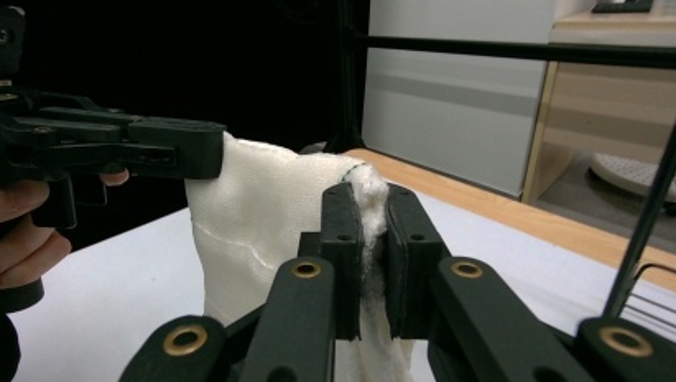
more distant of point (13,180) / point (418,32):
point (418,32)
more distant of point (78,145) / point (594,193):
point (594,193)
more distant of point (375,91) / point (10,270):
point (375,91)
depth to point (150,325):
13 in
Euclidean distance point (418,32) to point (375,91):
15 in
